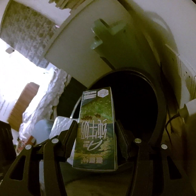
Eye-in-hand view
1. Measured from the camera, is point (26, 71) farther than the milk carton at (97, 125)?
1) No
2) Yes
2
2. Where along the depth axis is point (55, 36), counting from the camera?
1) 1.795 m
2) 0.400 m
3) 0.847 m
2
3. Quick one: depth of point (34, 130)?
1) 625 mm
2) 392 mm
2
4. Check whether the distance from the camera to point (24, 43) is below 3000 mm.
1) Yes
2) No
1
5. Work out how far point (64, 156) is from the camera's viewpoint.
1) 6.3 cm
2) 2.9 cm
1
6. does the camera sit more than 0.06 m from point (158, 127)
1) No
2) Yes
2
